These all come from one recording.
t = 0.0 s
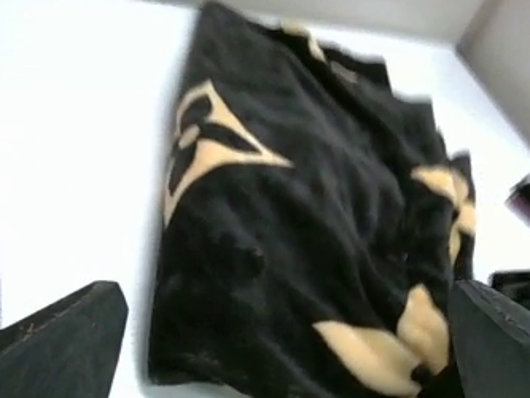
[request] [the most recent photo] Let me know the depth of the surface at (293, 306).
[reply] approximately 417 mm
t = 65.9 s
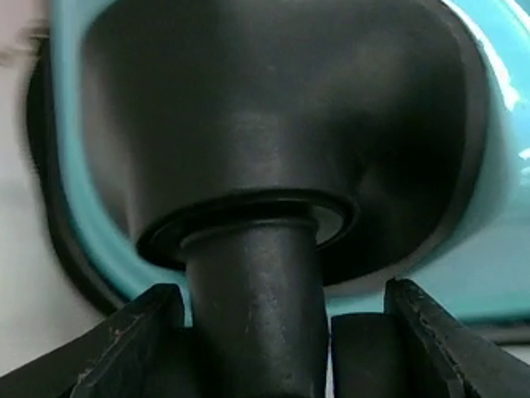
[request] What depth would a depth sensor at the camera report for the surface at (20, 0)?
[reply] approximately 365 mm
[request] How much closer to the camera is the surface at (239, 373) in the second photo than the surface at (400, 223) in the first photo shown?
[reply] 409 mm
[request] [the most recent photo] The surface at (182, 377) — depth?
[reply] approximately 86 mm
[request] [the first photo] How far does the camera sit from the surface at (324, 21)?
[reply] approximately 800 mm
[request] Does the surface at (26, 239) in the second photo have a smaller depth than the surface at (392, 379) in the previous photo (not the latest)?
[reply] yep
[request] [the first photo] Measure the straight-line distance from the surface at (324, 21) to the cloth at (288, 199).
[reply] approximately 402 mm
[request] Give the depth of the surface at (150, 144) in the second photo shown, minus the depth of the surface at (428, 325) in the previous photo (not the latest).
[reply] -340 mm
